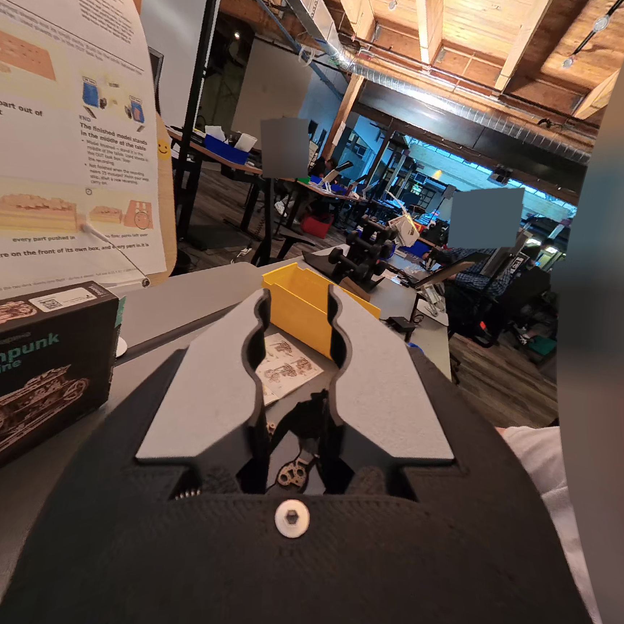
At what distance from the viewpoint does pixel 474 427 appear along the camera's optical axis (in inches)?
2.77

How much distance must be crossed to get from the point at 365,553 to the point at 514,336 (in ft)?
18.248

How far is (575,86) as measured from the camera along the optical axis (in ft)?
15.024

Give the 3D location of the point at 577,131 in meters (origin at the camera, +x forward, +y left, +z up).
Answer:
(4.719, -4.087, 2.790)

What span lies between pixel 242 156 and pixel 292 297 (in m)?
2.132

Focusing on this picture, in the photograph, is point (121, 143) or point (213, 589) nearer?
point (213, 589)

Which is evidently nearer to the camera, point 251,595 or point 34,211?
point 251,595

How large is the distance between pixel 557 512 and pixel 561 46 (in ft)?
19.313

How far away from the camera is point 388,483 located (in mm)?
66

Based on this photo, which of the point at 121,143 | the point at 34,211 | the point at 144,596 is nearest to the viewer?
the point at 144,596

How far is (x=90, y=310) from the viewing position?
264mm

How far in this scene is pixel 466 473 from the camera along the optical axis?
6.1cm

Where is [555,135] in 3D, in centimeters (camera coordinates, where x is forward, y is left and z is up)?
(479.3, -381.7, 278.0)

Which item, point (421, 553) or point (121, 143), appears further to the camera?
point (121, 143)

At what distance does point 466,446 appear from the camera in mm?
66

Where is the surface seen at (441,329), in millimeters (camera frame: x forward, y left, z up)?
(1372, -591, -79)

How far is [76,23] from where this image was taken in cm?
27.6

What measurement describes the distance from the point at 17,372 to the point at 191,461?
0.275 meters

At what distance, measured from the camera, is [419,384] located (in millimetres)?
82

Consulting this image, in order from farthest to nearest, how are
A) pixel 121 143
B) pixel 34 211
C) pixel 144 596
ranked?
pixel 121 143 > pixel 34 211 > pixel 144 596

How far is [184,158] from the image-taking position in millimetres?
1814

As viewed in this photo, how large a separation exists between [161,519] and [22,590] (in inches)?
0.86

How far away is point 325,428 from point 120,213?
1.156ft
